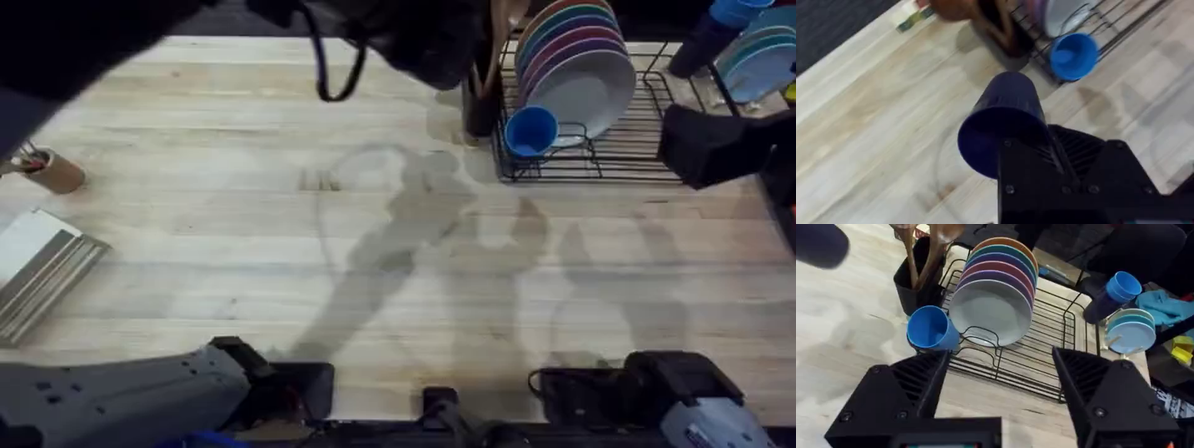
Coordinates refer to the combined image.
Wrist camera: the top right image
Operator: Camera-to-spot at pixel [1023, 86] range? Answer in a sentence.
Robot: The spot at pixel [1023, 86] is at a depth of 19.9 cm.
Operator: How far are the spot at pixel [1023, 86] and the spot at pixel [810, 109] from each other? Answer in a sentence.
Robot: The Euclidean distance from the spot at pixel [1023, 86] to the spot at pixel [810, 109] measures 50.7 cm.
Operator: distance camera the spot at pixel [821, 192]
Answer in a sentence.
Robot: The spot at pixel [821, 192] appears at a camera distance of 46.2 cm.
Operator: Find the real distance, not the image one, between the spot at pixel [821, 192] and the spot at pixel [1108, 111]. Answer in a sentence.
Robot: From the spot at pixel [821, 192] to the spot at pixel [1108, 111] it is 61.6 cm.
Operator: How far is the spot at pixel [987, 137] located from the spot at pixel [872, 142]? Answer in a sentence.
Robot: distance from the spot at pixel [987, 137] to the spot at pixel [872, 142] is roughly 37.6 cm
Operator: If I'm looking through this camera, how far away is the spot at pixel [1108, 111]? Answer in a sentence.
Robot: The camera is separated from the spot at pixel [1108, 111] by 47.8 cm.
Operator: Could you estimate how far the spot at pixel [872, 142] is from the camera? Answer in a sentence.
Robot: The camera is separated from the spot at pixel [872, 142] by 47.4 cm.
